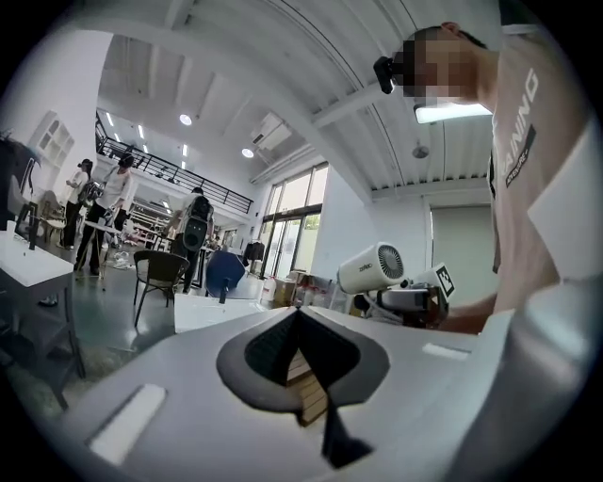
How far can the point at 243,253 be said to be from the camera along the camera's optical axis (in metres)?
6.033

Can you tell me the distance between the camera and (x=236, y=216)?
20.883 feet

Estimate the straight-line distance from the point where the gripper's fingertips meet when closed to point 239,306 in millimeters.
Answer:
1060

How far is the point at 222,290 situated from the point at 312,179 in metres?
4.744

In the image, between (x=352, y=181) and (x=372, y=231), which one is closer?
(x=352, y=181)

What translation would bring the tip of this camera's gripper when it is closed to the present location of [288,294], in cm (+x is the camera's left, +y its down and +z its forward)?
(22.9, 109.2, 271.3)

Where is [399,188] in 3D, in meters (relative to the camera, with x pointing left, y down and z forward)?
(-1.919, -0.971, 2.335)

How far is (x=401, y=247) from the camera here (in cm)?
220.5

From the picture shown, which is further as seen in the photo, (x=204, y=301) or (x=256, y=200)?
(x=256, y=200)

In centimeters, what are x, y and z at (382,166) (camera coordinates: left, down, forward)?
(-136.9, -119.8, 199.0)

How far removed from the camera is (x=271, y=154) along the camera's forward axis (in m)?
5.855

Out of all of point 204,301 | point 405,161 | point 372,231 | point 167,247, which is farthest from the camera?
point 167,247

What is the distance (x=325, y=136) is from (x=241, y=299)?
6.604 feet

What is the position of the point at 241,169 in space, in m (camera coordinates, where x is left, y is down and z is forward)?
(2.873, -3.446, 6.397)

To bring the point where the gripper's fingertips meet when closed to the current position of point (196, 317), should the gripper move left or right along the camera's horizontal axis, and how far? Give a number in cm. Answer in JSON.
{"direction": "left", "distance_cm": 54.5}

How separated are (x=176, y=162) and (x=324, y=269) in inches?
309.54

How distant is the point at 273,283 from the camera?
9.625ft

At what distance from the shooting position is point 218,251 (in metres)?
1.435

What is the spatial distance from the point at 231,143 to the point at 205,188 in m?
2.563

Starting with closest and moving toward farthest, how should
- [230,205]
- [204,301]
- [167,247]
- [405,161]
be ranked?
[204,301] → [405,161] → [167,247] → [230,205]

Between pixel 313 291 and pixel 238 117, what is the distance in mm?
6572

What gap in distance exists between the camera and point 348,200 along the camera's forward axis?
3.238 meters

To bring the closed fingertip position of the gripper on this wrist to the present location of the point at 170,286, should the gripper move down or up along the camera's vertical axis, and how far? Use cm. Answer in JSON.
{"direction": "down", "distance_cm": 38.3}

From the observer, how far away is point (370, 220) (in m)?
2.742

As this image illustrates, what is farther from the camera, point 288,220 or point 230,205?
point 230,205

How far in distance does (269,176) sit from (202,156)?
3266 mm

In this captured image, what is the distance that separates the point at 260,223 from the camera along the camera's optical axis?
615.9 centimetres
